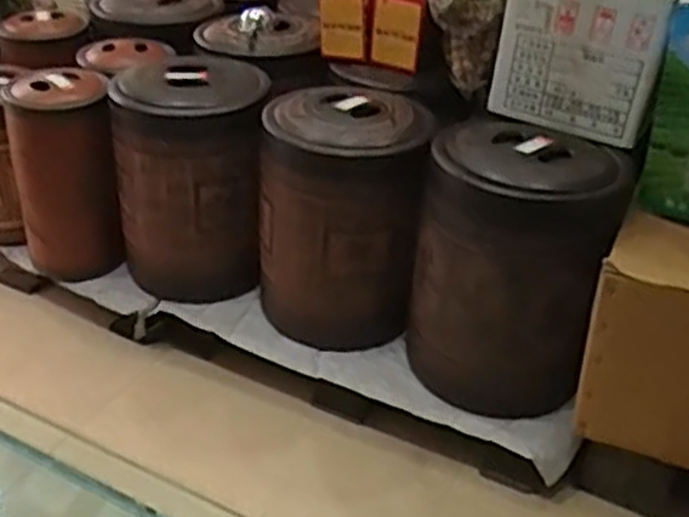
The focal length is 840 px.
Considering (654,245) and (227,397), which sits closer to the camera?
(654,245)

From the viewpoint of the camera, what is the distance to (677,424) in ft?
5.194

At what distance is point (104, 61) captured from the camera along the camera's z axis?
86.59 inches

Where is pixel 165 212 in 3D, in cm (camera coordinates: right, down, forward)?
(-42.9, -10.9, 198.3)

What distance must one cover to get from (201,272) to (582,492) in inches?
42.95

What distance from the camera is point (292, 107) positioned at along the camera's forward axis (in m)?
1.832

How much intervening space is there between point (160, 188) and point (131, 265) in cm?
38.8

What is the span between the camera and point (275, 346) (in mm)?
1997

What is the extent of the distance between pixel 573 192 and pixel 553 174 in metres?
0.062

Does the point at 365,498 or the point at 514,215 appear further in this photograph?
the point at 365,498

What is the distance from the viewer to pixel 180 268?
2217 mm

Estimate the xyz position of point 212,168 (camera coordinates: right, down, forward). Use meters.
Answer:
(-0.294, -0.202, 1.858)

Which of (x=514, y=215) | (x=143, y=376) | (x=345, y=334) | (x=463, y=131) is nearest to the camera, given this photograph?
(x=514, y=215)

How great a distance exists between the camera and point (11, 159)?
2122mm

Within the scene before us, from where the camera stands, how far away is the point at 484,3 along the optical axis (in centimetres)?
184.9

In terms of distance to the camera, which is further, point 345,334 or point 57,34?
point 57,34

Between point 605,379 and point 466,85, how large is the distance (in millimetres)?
789

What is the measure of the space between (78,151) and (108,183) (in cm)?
10.9

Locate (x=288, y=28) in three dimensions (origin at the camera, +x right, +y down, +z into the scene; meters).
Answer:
(-0.152, -0.617, 2.239)

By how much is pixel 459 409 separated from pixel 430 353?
5.48 inches

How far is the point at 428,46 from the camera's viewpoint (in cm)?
201.5

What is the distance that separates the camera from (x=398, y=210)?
5.658 feet

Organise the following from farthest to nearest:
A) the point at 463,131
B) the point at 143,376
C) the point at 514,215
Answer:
the point at 143,376 → the point at 463,131 → the point at 514,215
